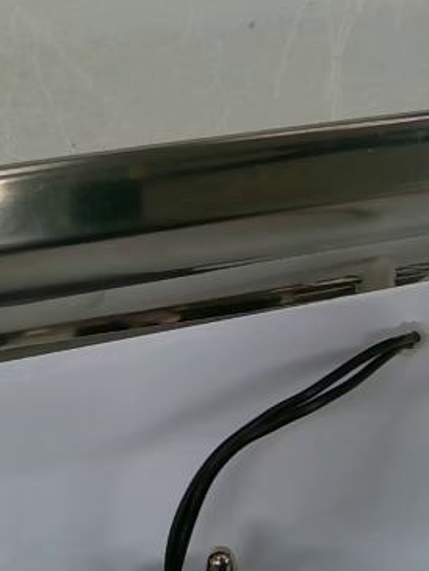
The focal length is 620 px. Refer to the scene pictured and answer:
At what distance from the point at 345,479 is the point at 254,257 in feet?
0.162

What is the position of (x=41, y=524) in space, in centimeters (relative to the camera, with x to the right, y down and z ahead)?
(-3.1, 4.3, 10.8)

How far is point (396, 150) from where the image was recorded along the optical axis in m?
0.092

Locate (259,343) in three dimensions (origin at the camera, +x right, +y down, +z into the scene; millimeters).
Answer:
(8, 11, 116)

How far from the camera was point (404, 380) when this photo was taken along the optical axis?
0.121 meters

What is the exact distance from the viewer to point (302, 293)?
0.388 ft

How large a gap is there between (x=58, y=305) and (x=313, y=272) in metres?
0.047

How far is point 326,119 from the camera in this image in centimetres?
12.2

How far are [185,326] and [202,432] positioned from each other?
20 millimetres

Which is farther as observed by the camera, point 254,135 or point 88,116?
point 88,116

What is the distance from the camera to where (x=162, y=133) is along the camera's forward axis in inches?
4.57

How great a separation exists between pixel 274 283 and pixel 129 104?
4.3cm

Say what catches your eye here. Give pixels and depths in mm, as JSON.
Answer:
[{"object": "metal tray", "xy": [230, 222], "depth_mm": 88}]

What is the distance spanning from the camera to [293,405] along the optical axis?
116 mm

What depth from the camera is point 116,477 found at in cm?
11.1

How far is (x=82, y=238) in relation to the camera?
0.084m
